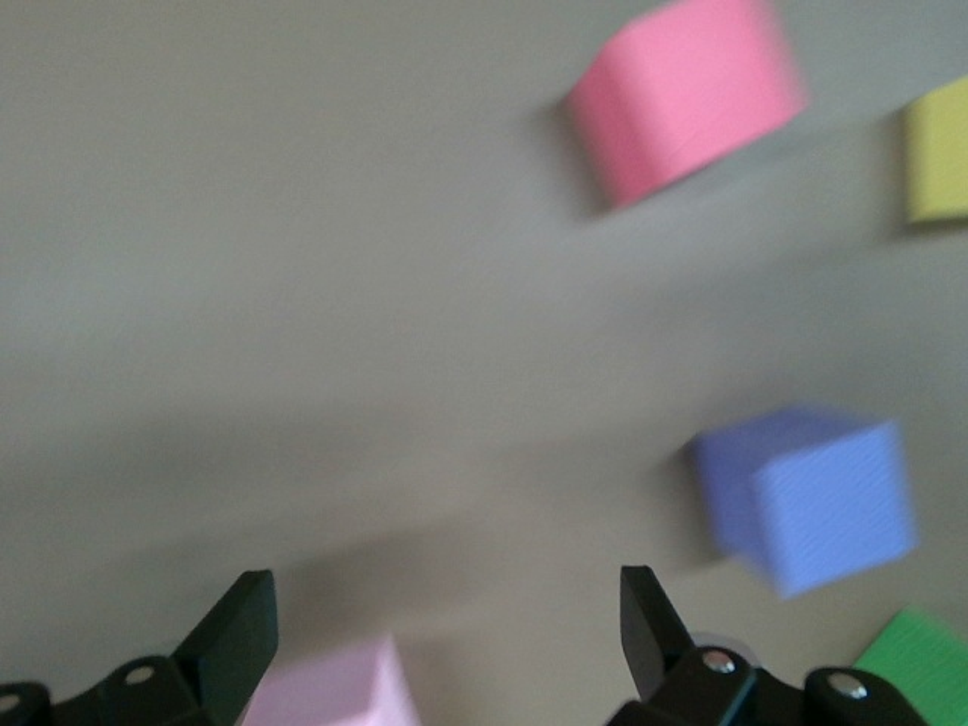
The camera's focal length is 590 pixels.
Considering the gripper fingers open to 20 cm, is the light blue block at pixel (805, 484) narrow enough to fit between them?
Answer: Yes.
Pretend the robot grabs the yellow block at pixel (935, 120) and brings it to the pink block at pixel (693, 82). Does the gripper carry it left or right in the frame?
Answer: left
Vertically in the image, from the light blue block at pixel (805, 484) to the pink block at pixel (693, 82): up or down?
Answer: up
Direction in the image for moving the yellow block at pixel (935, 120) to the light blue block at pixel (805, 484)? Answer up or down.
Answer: down
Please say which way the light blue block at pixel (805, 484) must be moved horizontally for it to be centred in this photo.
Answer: left
